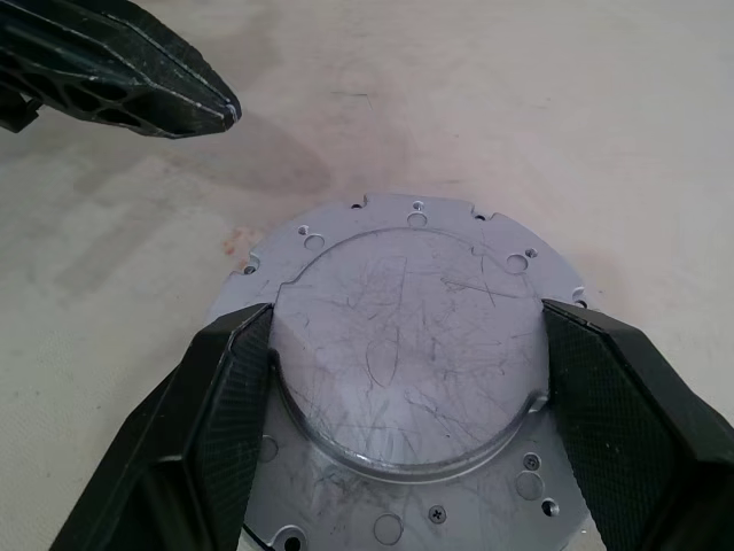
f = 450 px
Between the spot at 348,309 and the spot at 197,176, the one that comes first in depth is the spot at 348,309.
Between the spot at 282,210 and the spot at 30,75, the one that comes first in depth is the spot at 30,75.
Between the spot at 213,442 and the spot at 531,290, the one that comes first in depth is the spot at 213,442.
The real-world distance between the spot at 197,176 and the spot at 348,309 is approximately 9.7 centimeters.
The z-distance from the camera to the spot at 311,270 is 10.8 centimeters.
